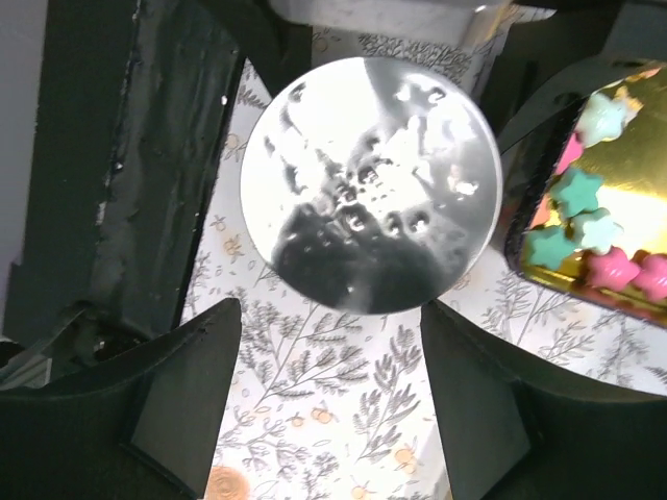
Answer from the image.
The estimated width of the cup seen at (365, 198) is 8 centimeters.
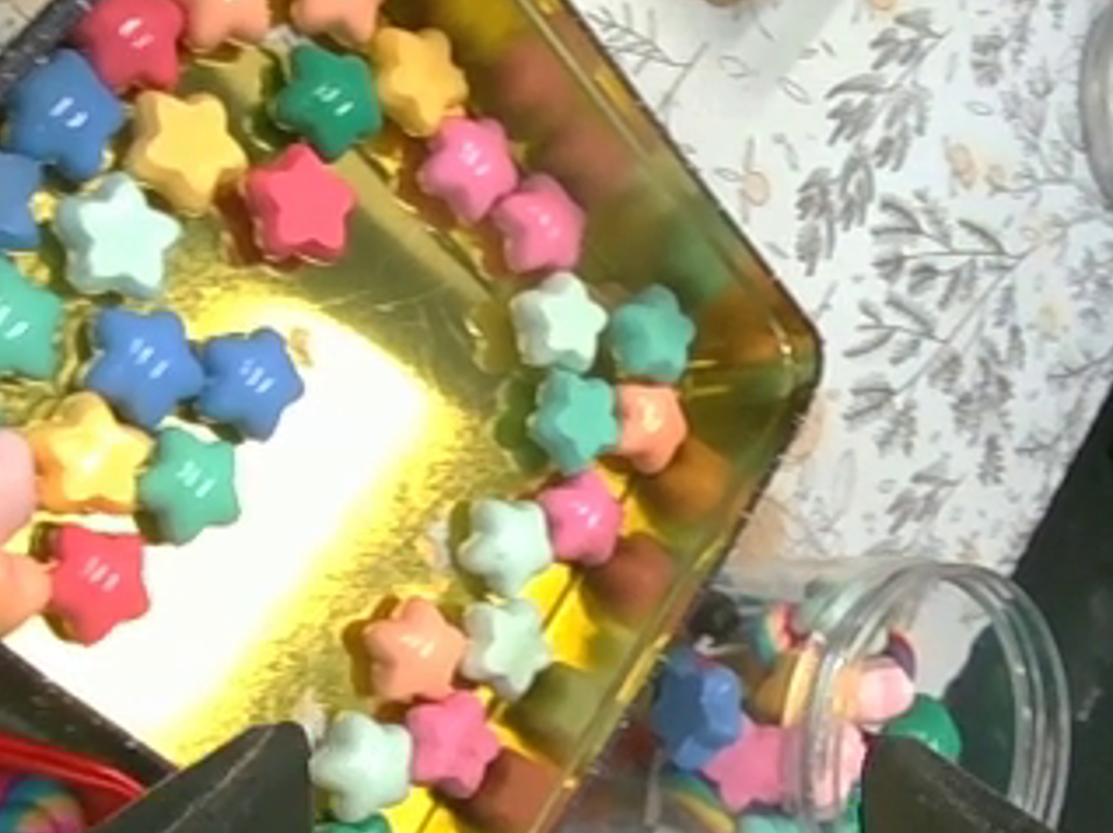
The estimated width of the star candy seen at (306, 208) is 2 centimeters.
